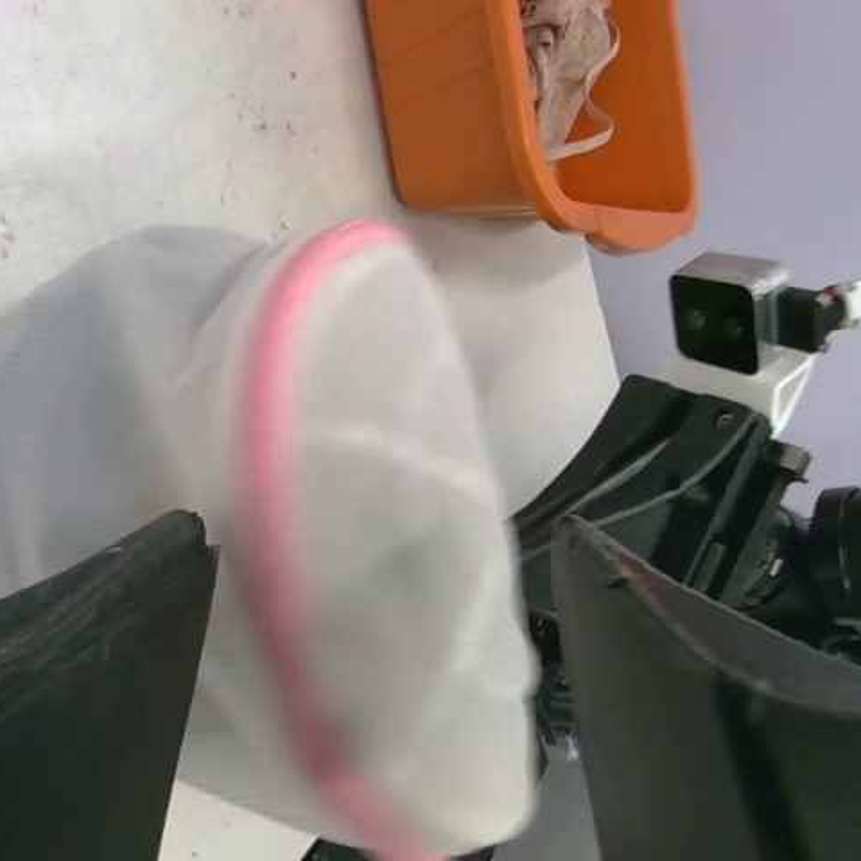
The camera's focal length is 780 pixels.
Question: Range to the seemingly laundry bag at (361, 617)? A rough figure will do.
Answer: The z-distance from the camera to the seemingly laundry bag at (361, 617) is 15 centimeters.

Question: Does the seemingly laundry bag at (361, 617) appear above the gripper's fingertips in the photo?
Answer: No.

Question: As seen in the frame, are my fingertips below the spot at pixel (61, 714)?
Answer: No.

